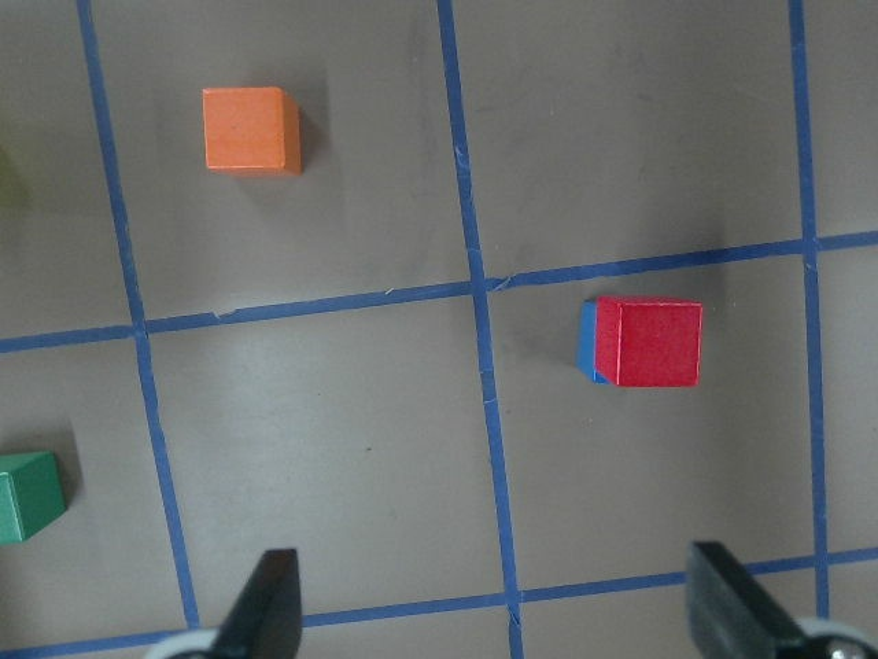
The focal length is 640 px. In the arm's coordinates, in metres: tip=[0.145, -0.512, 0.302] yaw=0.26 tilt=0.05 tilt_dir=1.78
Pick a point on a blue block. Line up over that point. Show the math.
Blue block: pixel (590, 309)
Spot straight below the gripper: (458, 382)
Offset right in the image ≈ 0.089 m
Offset up in the image ≈ 0.052 m
Image right, in the arm's axes = (cos(yaw), sin(yaw)) = (cos(0.26), sin(0.26)) = (0.966, 0.257)
Image up, in the arm's axes = (-sin(yaw), cos(yaw)) = (-0.257, 0.966)
Move = offset right × image right + offset up × image up = 0.089 × (0.966, 0.257) + 0.052 × (-0.257, 0.966) = (0.073, 0.073) m
Target = tip + move = (0.145, -0.512) + (0.073, 0.073) = (0.218, -0.439) m
Distance to move = √(0.073² + 0.073²) = 0.103 m
Lined up before moving (within 0.02 m)? 0.103 ≥ 0.02, so no
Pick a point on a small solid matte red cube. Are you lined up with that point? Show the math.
Small solid matte red cube: pixel (648, 337)
Spot straight below the gripper: (458, 382)
Offset right in the image ≈ 0.106 m
Offset up in the image ≈ 0.038 m
Image right, in the arm's axes = (cos(yaw), sin(yaw)) = (cos(0.26), sin(0.26)) = (0.966, 0.257)
Image up, in the arm's axes = (-sin(yaw), cos(yaw)) = (-0.257, 0.966)
Move = offset right × image right + offset up × image up = 0.106 × (0.966, 0.257) + 0.038 × (-0.257, 0.966) = (0.093, 0.064) m
Target = tip + move = (0.145, -0.512) + (0.093, 0.064) = (0.238, -0.448) m
Distance to move = √(0.093² + 0.064²) = 0.113 m
Lined up (within 0.02 m)? 0.113 ≥ 0.02, so no
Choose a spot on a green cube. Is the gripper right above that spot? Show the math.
Green cube: pixel (32, 500)
Spot straight below the gripper: (458, 382)
Offset right in the image ≈ -0.298 m
Offset up in the image ≈ -0.074 m
Image right, in the arm's axes = (cos(yaw), sin(yaw)) = (cos(0.26), sin(0.26)) = (0.966, 0.257)
Image up, in the arm's axes = (-sin(yaw), cos(yaw)) = (-0.257, 0.966)
Move = offset right × image right + offset up × image up = -0.298 × (0.966, 0.257) + (-0.074) × (-0.257, 0.966) = (-0.269, -0.148) m
Target = tip + move = (0.145, -0.512) + (-0.269, -0.148) = (-0.124, -0.660) m
Distance to move = √((-0.269)² + (-0.148)²) = 0.307 m
Lined up (within 0.02 m)? 0.307 ≥ 0.02, so no
